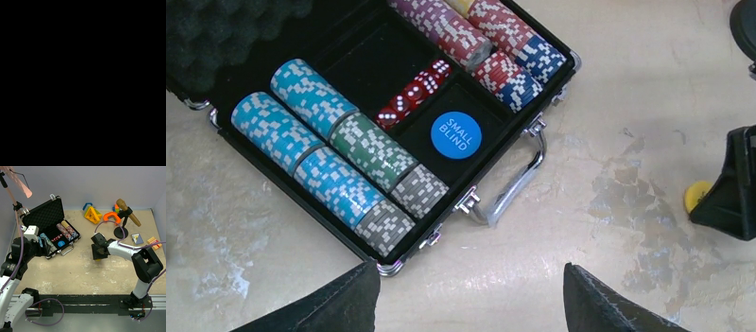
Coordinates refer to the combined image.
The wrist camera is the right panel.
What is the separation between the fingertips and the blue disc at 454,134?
269 mm
